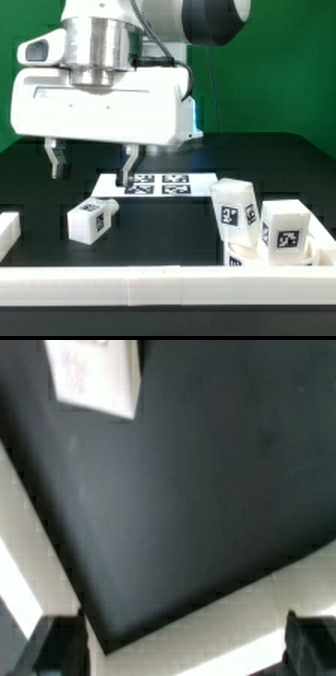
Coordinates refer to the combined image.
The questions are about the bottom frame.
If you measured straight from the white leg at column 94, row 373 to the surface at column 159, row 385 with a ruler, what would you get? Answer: Approximately 4.7 cm.
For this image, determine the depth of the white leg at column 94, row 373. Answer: Approximately 11.0 cm.
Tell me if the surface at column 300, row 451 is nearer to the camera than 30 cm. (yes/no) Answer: Yes.
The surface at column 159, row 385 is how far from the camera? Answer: Approximately 14.6 cm.
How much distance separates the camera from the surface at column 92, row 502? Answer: Approximately 17.3 cm.
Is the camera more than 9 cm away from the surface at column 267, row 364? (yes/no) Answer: Yes.
